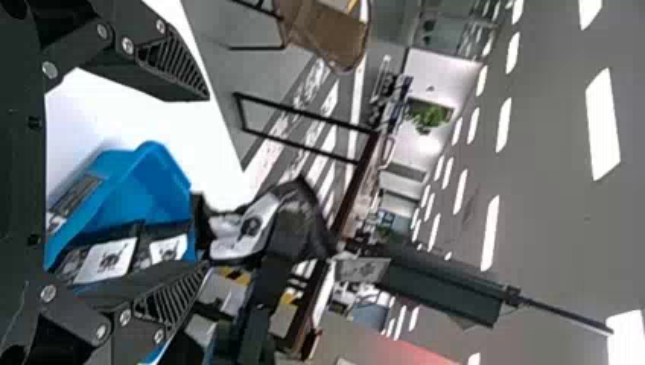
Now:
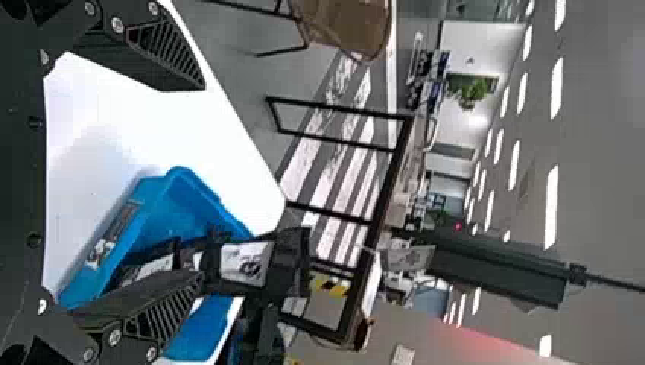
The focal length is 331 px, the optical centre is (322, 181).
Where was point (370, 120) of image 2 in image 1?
[334, 130]
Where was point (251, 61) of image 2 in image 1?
[225, 54]
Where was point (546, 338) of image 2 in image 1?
[475, 356]
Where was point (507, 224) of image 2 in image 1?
[449, 245]
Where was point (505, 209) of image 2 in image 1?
[449, 231]
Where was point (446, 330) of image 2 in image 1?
[385, 343]
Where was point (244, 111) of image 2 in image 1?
hidden
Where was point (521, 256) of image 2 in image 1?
[464, 275]
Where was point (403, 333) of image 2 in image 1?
[347, 344]
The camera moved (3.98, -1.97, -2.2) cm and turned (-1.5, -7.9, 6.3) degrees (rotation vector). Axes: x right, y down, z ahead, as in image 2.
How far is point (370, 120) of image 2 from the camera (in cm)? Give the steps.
Match in image 1: (334, 130)
Lens distortion: small
With the camera's turn undone = (334, 130) rotated by (1.5, 7.9, -6.3) degrees = (374, 117)
Parallax in x = 374 - 370 = 4 px, too small to triangulate
Depth ≈ 476.2 cm
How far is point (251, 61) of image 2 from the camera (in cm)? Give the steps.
Match in image 1: (225, 54)
Lens distortion: small
With the camera's turn undone = (225, 54) rotated by (1.5, 7.9, -6.3) degrees = (259, 57)
Parallax in x = 259 - 251 = 8 px, too small to triangulate
Depth ≈ 193.1 cm
